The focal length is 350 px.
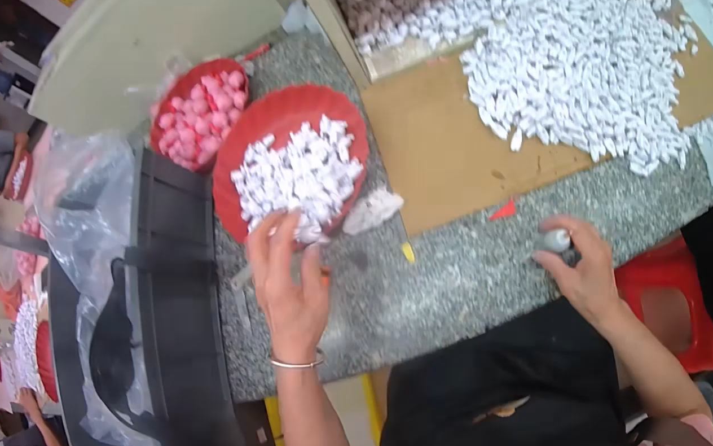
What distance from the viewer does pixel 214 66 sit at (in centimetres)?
58.8

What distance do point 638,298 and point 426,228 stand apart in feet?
2.565

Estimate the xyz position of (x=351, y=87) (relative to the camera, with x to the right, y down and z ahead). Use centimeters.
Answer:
(-0.9, -21.3, 52.0)

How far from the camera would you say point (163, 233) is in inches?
18.58

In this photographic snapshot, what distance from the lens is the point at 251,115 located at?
20.65 inches

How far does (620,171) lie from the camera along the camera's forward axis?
0.356 m

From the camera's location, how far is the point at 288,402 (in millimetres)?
317

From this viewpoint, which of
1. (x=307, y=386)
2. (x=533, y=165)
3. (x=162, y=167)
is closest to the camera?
(x=307, y=386)

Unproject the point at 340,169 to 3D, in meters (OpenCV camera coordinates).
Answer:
(-0.022, -0.072, 0.463)

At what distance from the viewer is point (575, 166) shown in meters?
0.376

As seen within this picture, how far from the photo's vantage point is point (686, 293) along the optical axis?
0.510m

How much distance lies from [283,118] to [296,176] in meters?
0.117

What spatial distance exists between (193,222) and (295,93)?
26.5 cm

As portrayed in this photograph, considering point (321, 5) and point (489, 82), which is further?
point (489, 82)

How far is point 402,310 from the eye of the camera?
42.0 cm

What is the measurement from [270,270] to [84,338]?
492mm

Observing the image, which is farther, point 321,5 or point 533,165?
point 533,165

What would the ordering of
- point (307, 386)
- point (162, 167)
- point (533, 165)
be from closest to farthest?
1. point (307, 386)
2. point (533, 165)
3. point (162, 167)

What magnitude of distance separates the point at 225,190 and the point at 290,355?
0.301 m

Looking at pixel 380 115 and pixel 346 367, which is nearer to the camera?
pixel 346 367

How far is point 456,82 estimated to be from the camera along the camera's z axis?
0.453 m

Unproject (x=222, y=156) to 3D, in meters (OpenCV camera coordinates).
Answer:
(-0.213, -0.103, 0.514)

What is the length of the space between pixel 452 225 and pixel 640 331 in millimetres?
266
